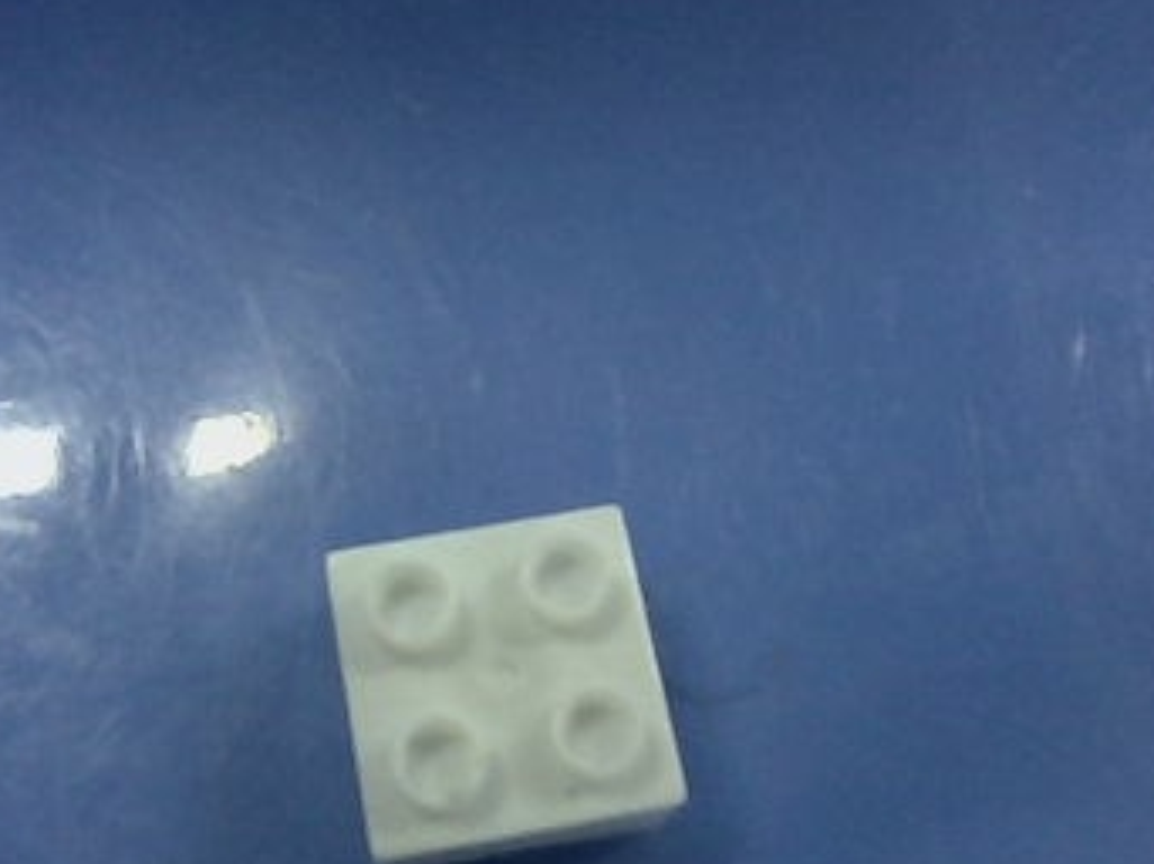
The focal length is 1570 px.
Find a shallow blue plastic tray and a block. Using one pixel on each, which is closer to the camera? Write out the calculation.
Shallow blue plastic tray: at (92, 129), depth: about 20.2 cm
Block: at (507, 703), depth: about 15.8 cm
Depths: 15.8 < 20.2
Closer: block
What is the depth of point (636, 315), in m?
0.20
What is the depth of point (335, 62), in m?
0.21
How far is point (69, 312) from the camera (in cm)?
19.3
